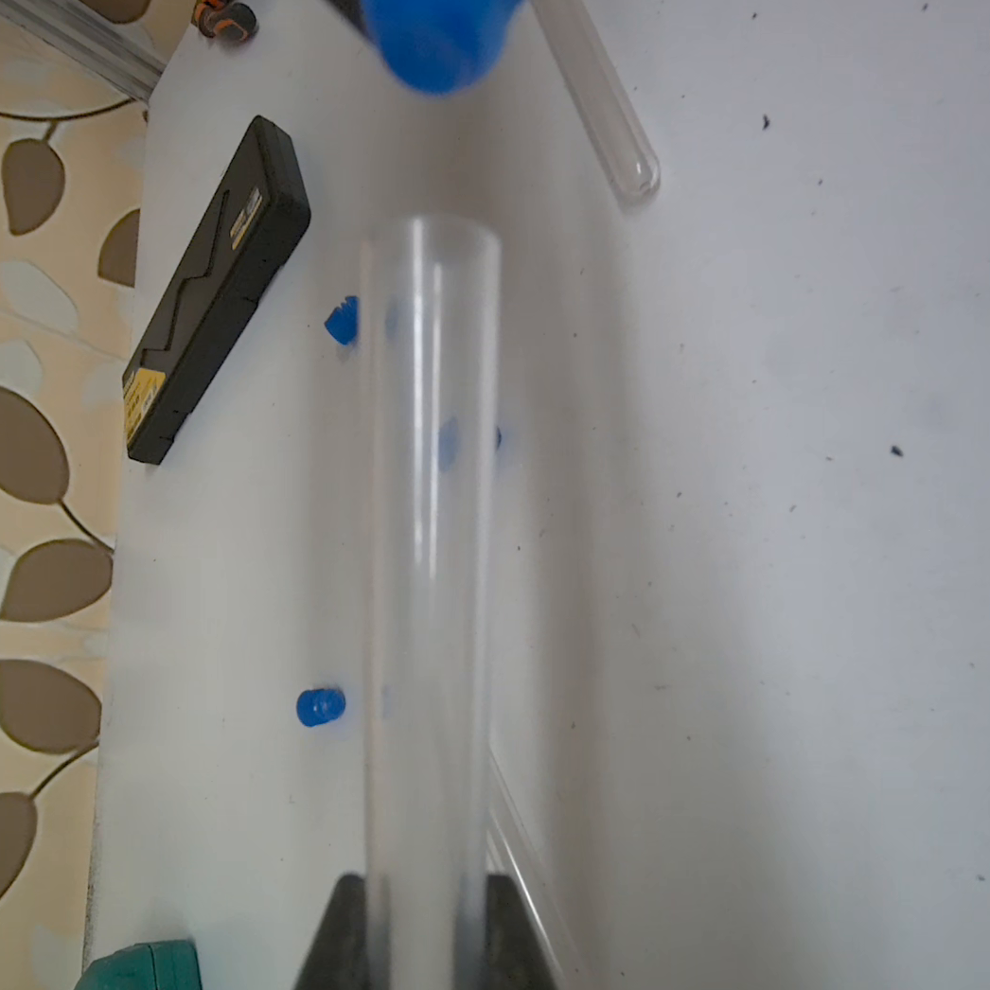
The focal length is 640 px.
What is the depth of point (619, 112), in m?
0.225
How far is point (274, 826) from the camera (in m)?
0.327
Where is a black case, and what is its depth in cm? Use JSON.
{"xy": [255, 221], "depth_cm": 38.4}
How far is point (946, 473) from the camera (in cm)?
14.5
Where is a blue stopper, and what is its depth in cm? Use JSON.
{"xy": [325, 702], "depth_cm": 29.3}
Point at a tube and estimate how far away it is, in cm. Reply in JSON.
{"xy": [425, 864], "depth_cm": 7.8}
